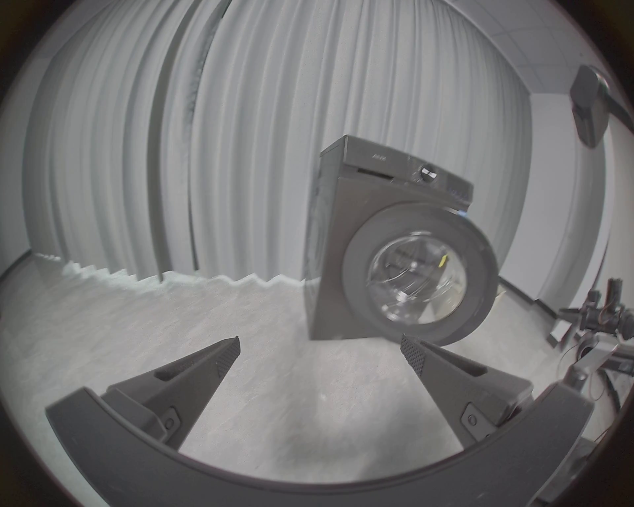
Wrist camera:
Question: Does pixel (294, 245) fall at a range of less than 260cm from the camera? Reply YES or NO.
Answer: YES

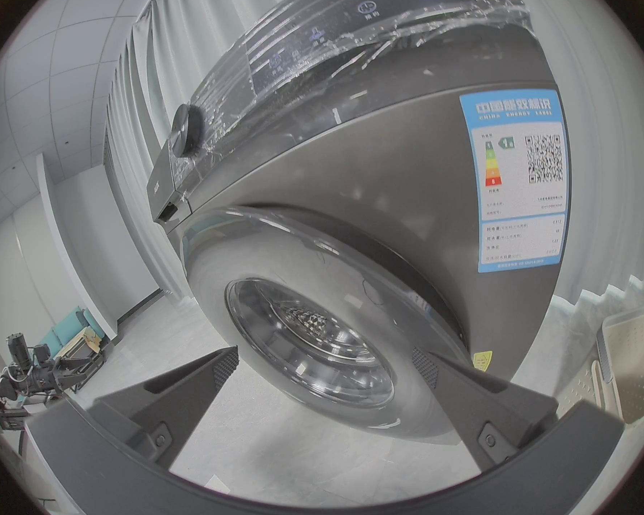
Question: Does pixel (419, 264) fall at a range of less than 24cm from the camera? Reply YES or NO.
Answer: YES

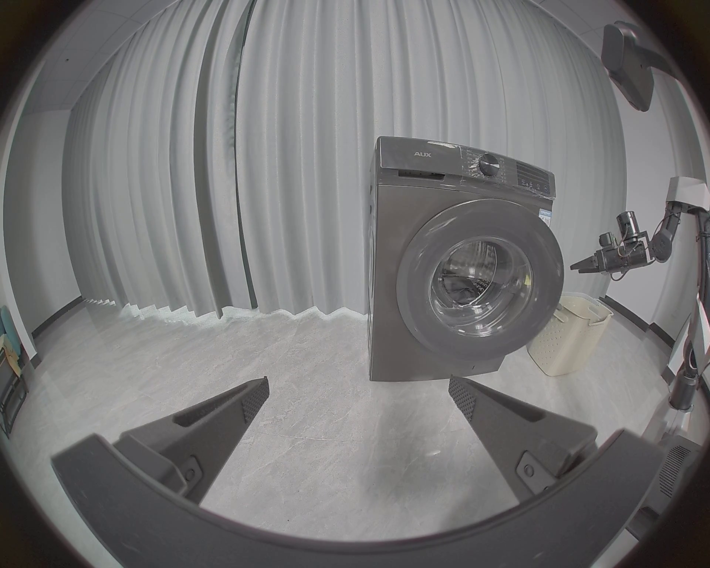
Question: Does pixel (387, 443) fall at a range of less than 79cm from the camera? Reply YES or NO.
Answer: YES

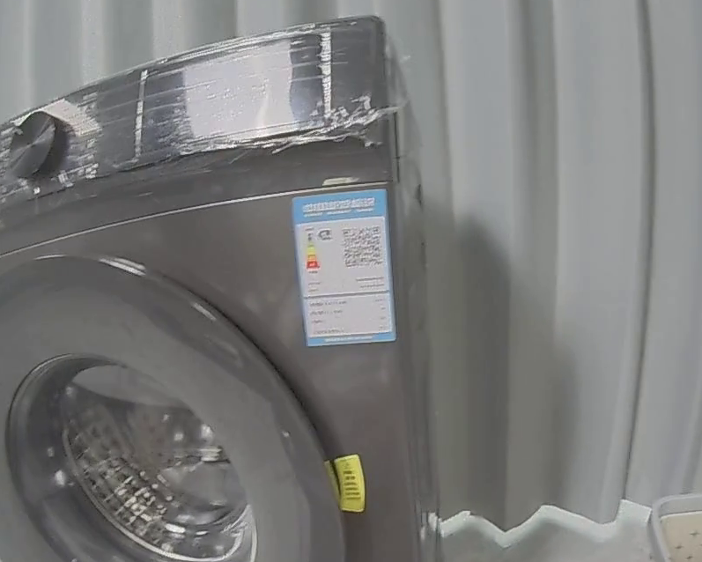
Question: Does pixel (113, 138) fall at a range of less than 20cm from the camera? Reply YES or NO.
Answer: NO

